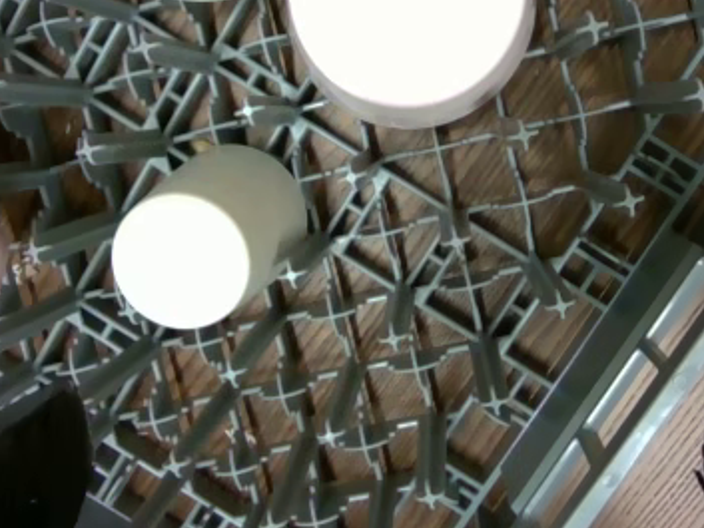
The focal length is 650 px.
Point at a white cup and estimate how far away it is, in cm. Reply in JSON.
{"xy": [208, 234], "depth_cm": 25.7}
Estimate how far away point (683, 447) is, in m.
0.375
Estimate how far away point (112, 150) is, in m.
0.323
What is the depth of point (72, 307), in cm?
36.0
